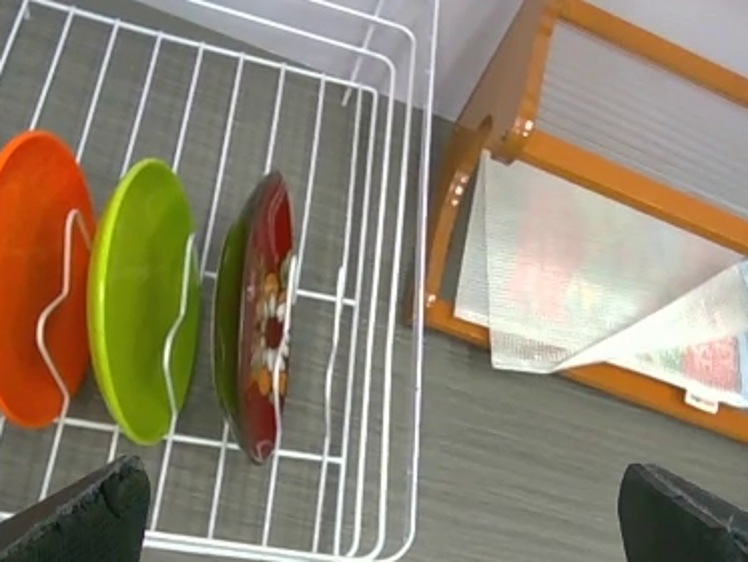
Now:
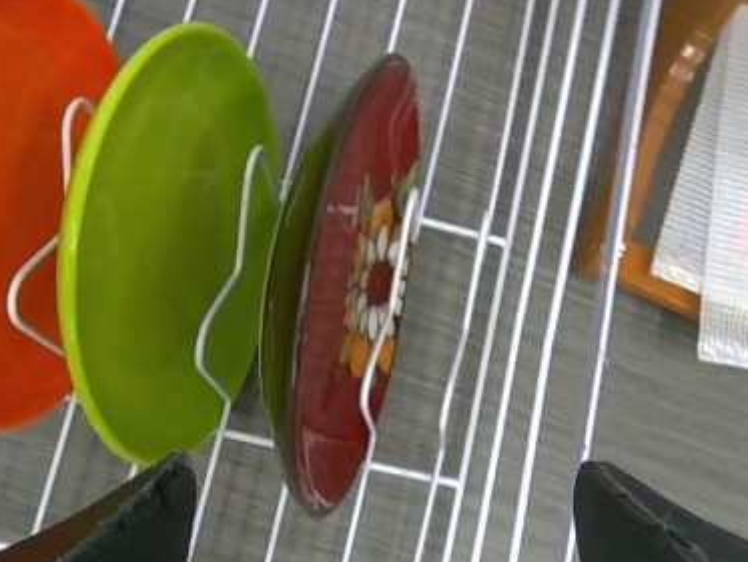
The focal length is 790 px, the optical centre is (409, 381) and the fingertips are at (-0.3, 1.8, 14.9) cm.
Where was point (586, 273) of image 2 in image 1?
[406, 324]
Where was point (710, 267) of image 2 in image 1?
[493, 310]
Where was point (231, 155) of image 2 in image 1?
[171, 248]
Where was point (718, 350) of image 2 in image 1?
[505, 361]
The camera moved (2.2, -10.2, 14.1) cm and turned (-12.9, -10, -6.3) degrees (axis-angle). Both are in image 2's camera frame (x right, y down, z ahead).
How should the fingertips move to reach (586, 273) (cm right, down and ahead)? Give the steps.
Same point in image 1: (406, 324)
Lens distortion: small
Corrected for the turn = (406, 324) rotated by (12.9, 10, 6.3) degrees = (565, 144)
Disparity in y = 144 − 273 = -129 px
Pixels from centre = 144 − 381 = -237 px
Depth = (focal length × move down − pixels from centre × move ahead) ÷ disparity = (790 × (-10.2) − (-237) × 14.1) ÷ (-129) = (-8058 − (-3341.7)) ÷ (-129) = -4716.3 ÷ (-129) = 36.6 cm
Right of the camera = (x − centre x) × depth ÷ focal length = (586 − 409) × 36.6 ÷ 790 = 8.2 cm
Down from the camera = (y − centre y) × depth ÷ focal length = (273 − 381) × 36.6 ÷ 790 = -5.0 cm
From the fingertips = (right, down, depth) − fingertips = (8.2, -5.0, 36.6) − (-0.3, 1.8, 14.9) = (8.5, -6.8, 21.7) cm
Between the fingers? no
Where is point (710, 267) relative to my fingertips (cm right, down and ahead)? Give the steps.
Same point in image 1: (493, 310)
Lens distortion: small
Corrected for the turn = (493, 310) rotated by (12.9, 10, 6.3) degrees = (663, 136)
Disparity in y = 136 − 267 = -131 px
Pixels from centre = 136 − 381 = -245 px
Depth = (focal length × move down − pixels from centre × move ahead) ÷ disparity = (790 × (-10.2) − (-245) × 14.1) ÷ (-131) = (-8058 − (-3454.5)) ÷ (-131) = -4603.5 ÷ (-131) = 35.1 cm
Right of the camera = (x − centre x) × depth ÷ focal length = (710 − 409) × 35.1 ÷ 790 = 13.4 cm
Down from the camera = (y − centre y) × depth ÷ focal length = (267 − 381) × 35.1 ÷ 790 = -5.1 cm
From the fingertips = (right, down, depth) − fingertips = (13.4, -5.1, 35.1) − (-0.3, 1.8, 14.9) = (13.7, -6.9, 20.2) cm
Between the fingers? no
